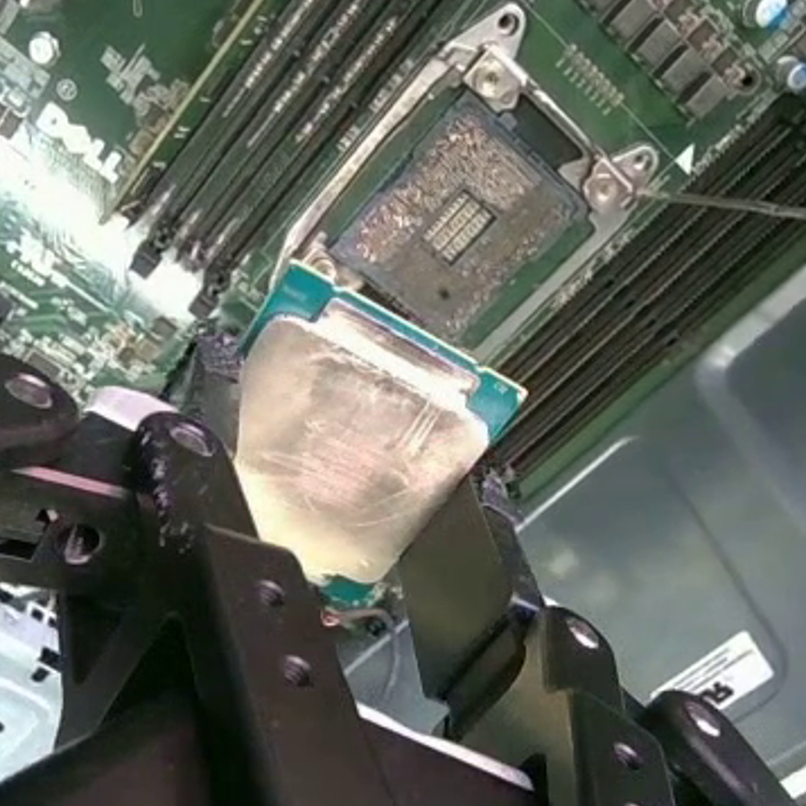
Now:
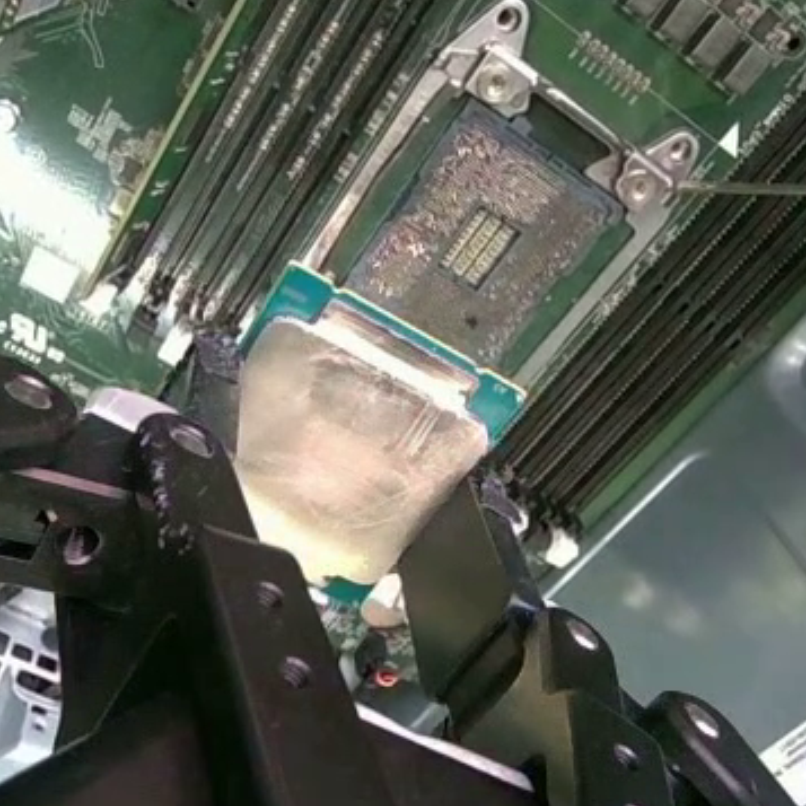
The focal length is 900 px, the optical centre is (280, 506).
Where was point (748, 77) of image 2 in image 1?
[706, 105]
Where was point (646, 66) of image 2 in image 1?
[621, 83]
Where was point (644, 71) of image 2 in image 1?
[619, 86]
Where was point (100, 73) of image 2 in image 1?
[137, 21]
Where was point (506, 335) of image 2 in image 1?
[473, 310]
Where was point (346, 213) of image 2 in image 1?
[344, 180]
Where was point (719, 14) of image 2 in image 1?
[687, 46]
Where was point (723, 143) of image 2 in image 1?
[679, 160]
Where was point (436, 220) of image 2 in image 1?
[423, 196]
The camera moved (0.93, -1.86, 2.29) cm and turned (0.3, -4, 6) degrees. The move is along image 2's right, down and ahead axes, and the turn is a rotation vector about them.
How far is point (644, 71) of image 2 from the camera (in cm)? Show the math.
Same point in image 1: (619, 86)
Lens distortion: small
Without the rotation = (619, 86) rotated by (-0.3, 4, -6) degrees = (644, 43)
Disparity in y = 43 - 71 = -28 px
Pixels from centre = 43 - 506 = -463 px
Depth = (focal length · move down - pixels from centre · move ahead) / disparity = (900 · (-1.86) - (-463) · 2.29) / (-28) = (-1674 - (-1060.27)) / (-28) = -613.73 / (-28) = 21.9 cm
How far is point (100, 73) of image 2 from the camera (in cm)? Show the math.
Same point in image 1: (137, 21)
Lens distortion: small
Without the rotation = (137, 21) rotated by (-0.3, 4, -6) degrees = (152, 46)
Disparity in x = 152 - 100 = 52 px
Pixels from centre = 152 - 280 = -128 px
Depth = (focal length · move right - pixels from centre · move ahead) / disparity = (900 · 0.93 - (-128) · 2.29) / 52 = (837 - (-293.12)) / 52 = 1130.12 / 52 = 21.7 cm
